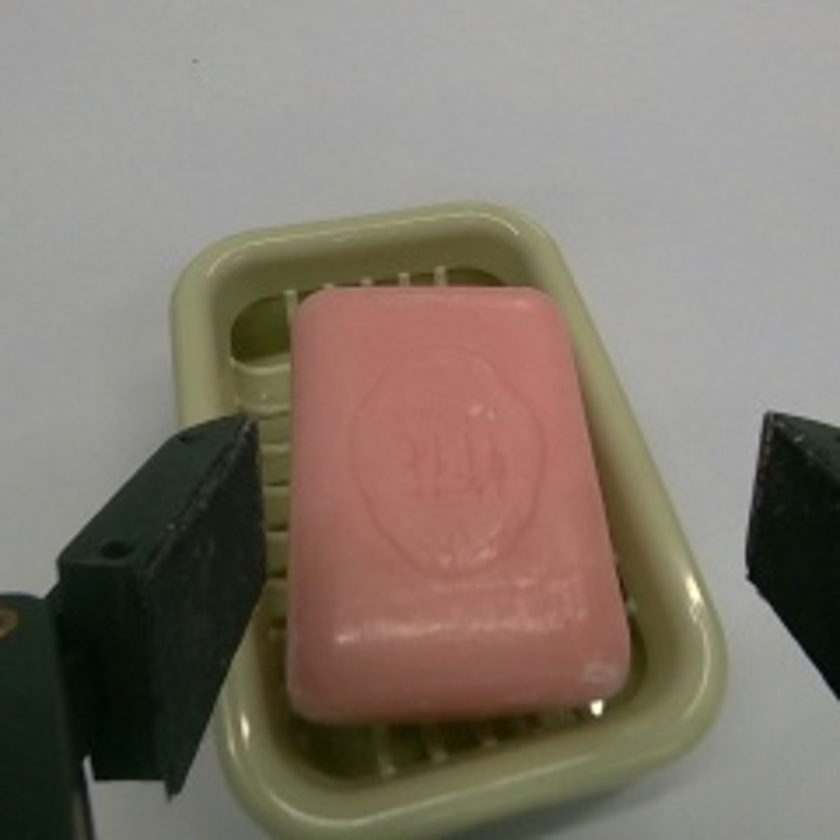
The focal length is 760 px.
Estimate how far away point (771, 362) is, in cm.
19.6
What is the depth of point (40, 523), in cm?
16.4
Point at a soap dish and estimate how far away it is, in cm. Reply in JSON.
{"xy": [418, 778], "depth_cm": 11.5}
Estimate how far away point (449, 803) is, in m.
0.113
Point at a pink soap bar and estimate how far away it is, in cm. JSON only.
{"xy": [456, 600], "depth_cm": 11.4}
